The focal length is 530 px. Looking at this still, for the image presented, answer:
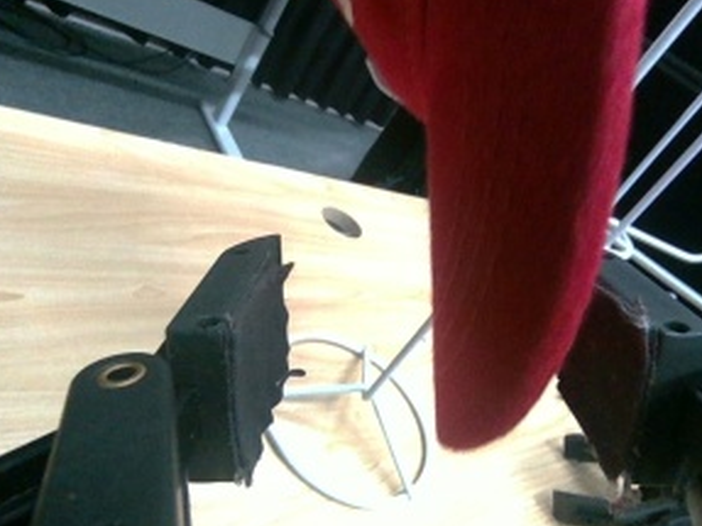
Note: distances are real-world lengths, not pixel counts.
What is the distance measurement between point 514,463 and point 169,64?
6.696 feet

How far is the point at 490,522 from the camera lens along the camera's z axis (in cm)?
36.6

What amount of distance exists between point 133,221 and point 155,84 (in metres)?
1.686

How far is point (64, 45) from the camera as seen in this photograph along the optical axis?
5.714 feet

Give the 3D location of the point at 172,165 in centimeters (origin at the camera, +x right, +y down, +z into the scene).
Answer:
(-15.8, -8.7, 47.4)

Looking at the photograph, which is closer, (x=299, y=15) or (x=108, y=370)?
(x=108, y=370)

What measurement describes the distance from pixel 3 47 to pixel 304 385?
1.681 metres

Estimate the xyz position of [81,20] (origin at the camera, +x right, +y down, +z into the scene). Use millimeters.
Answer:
(-939, -847, 1872)

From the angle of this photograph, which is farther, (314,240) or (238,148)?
(238,148)

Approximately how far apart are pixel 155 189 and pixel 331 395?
0.218 meters

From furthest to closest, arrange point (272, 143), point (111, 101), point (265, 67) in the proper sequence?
point (265, 67) → point (272, 143) → point (111, 101)

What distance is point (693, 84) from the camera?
110.8 centimetres

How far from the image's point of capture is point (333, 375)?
39.1 cm

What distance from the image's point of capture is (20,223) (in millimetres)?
333

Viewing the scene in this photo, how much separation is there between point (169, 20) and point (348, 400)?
60.21 inches

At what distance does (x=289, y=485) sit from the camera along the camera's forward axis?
302 millimetres

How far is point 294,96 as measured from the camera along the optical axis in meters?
2.460

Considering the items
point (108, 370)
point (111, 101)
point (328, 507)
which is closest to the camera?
point (108, 370)

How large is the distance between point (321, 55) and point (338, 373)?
2187mm

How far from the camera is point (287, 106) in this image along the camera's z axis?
2.395 meters

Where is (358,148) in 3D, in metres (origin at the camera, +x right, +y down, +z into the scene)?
(0.037, -0.541, 2.498)

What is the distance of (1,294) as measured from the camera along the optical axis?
29.0 cm

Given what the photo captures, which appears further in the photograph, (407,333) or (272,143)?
(272,143)
